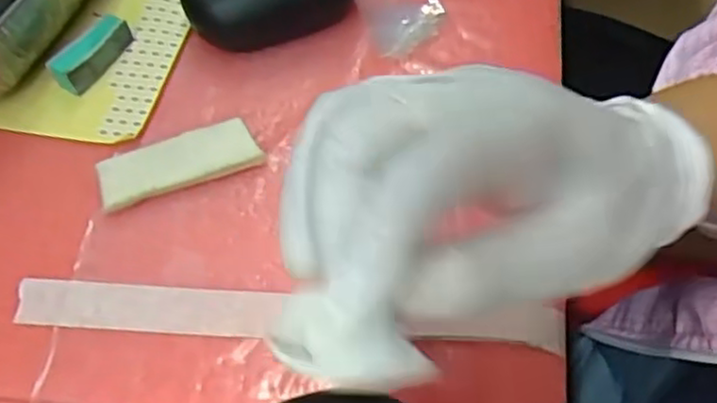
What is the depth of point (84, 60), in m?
0.336
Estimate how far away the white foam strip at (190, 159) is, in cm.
31.8
